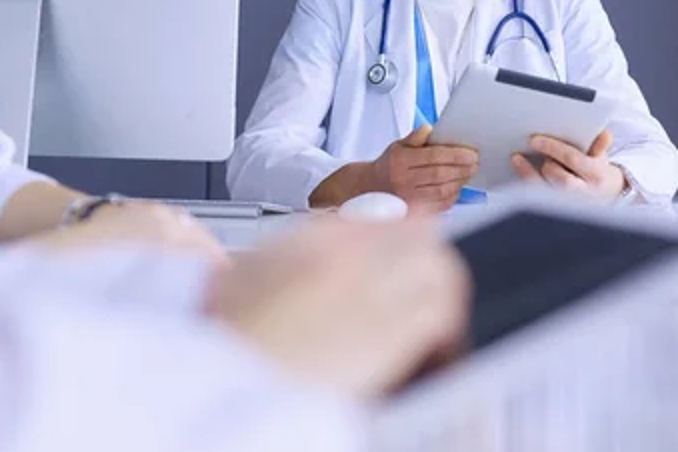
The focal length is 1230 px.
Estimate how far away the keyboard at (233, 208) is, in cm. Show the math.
Edge pixels: (169, 206), (291, 208)
Physical size ~ 16.0 cm
Apparent size = sqrt((291 - 169)**2 + (208 - 206)**2) = 122 px
Depth = focal length * physical size / apparent size = 1230 * 16.0 / 122 = 161.3 cm
